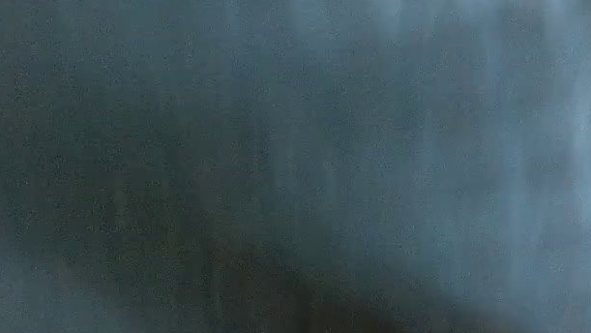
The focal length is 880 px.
For this image, determine the depth of the spot at pixel (26, 147). In centimetres, please. I'd say 11.7 cm.
What depth would a depth sensor at the camera report for the spot at pixel (392, 246) in centimetres? About 11.9 cm.
The spot at pixel (330, 256) is how far from the camera in centimetres? About 11.9 cm from the camera.
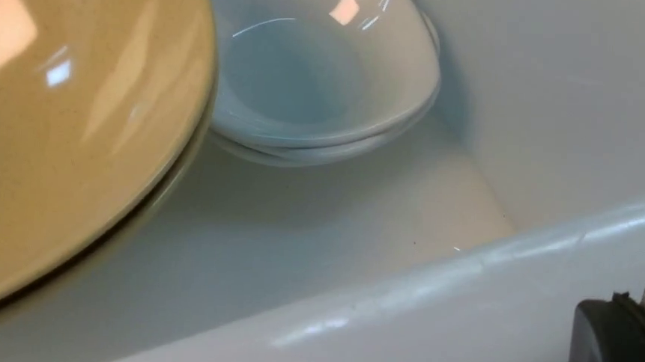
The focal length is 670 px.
For this image, determine the depth of the spot at pixel (147, 28). In centimetres, please. I'd say 28.0 cm.
What depth would a depth sensor at the camera report for the spot at pixel (113, 275) in centimetres? About 29.5 cm.
The spot at pixel (131, 286) is how far from the camera in centimetres? About 29.3 cm from the camera.
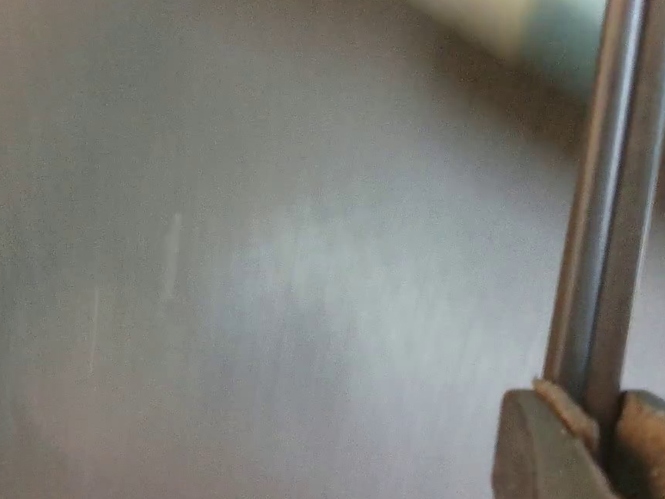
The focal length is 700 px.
For this image, determine the depth of the spot at pixel (466, 229). In centimetres, please. I'd say 27.9 cm.
What depth would a depth sensor at the camera report for the spot at pixel (577, 74) in centimetres? About 28.8 cm.
The spot at pixel (62, 364) is how far from the camera in centimetres? About 26.0 cm from the camera.
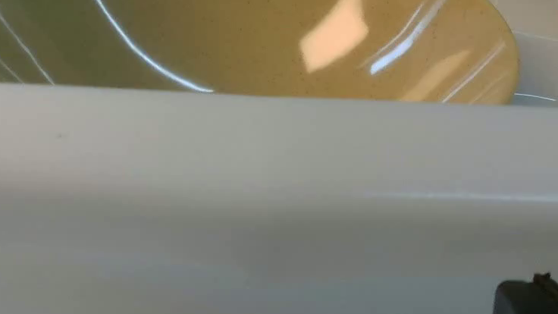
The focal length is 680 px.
For this image, determine the depth of the spot at pixel (164, 48). In centimetres, please. I'd say 35.5 cm.
What depth would a depth sensor at the camera report for the spot at pixel (42, 11) in centimetres? About 30.7 cm.
The spot at pixel (453, 77) is how far from the camera in centimetres? About 29.7 cm from the camera.
